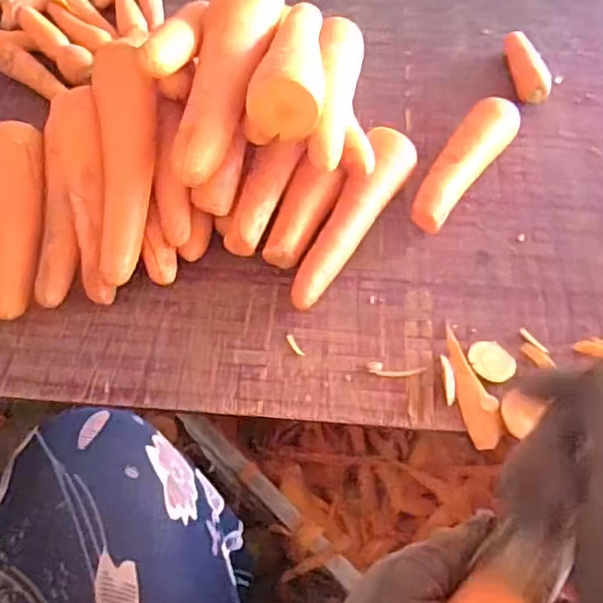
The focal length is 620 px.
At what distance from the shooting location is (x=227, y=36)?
51.7 cm

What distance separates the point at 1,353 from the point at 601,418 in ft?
1.503

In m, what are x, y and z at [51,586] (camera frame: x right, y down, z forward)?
(-0.131, 0.150, 0.335)

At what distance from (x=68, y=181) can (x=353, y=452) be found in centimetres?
36.6

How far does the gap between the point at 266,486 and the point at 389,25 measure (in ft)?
1.931

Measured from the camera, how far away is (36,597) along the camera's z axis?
13.19 inches

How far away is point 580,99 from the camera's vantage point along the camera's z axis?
0.672 meters

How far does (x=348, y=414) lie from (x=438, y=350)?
0.093m

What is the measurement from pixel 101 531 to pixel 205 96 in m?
0.330

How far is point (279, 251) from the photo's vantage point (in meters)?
0.542

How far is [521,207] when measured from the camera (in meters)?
0.595

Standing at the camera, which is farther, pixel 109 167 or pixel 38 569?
pixel 109 167

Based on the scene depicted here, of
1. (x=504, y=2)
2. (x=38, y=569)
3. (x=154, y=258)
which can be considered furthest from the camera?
(x=504, y=2)

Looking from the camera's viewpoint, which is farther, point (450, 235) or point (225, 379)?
point (450, 235)

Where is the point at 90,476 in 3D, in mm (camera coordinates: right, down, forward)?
(-119, 99, 358)

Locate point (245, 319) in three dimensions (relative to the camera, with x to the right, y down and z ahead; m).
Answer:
(-0.047, 0.016, 0.536)

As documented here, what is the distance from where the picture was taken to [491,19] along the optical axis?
2.497 feet

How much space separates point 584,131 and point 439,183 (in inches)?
8.33

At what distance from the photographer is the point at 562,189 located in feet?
2.007

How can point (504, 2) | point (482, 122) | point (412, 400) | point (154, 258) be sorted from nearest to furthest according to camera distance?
point (412, 400), point (154, 258), point (482, 122), point (504, 2)

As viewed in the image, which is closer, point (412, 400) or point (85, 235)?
point (412, 400)

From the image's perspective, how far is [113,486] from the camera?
358mm

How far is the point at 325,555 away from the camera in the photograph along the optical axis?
1.632 ft
